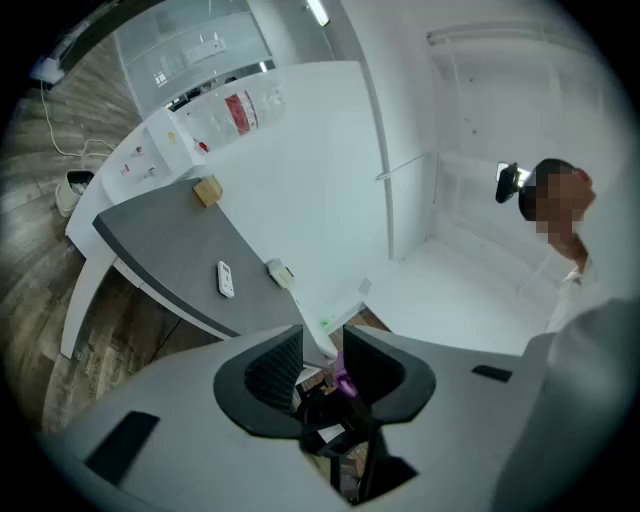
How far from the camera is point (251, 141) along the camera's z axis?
698 millimetres

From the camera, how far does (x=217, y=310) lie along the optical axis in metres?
0.304

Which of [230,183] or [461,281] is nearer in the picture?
[230,183]

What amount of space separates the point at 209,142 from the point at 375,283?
7.703 feet

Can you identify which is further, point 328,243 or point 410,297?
point 410,297

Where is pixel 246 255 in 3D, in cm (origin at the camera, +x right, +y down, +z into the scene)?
(-44.1, 0.9, 82.4)

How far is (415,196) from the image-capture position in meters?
1.676

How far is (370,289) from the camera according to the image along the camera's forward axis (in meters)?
2.088

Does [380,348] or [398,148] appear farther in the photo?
[398,148]

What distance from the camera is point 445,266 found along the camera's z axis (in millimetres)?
2001

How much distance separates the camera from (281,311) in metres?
0.788

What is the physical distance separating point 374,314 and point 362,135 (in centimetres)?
205.8

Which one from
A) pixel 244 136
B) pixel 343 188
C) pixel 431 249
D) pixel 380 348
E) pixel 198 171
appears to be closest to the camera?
pixel 380 348

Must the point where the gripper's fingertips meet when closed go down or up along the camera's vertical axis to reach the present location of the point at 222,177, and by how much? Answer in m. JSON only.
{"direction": "up", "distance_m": 0.496}

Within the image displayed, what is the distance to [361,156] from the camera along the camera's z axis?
1095 mm

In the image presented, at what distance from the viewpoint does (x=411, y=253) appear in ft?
7.649

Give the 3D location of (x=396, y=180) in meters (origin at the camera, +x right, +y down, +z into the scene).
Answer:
(0.772, -0.764, 1.380)

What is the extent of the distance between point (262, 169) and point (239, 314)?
82.5cm

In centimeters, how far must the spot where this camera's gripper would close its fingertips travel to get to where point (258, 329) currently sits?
42.9

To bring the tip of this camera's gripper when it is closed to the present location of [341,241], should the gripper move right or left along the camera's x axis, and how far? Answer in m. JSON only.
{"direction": "right", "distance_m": 0.182}

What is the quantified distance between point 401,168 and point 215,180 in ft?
5.354

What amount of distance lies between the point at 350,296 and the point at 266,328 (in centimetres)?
174.9

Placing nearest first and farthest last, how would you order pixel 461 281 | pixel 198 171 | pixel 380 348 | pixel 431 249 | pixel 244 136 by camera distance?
pixel 380 348 → pixel 198 171 → pixel 244 136 → pixel 461 281 → pixel 431 249

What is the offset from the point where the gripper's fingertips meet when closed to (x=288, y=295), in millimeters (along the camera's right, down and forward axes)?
(-301, 310, 1157)

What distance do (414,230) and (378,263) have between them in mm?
778

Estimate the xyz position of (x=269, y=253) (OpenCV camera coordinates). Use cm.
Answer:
(-41.0, -0.3, 113.6)

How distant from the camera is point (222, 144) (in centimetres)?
54.1
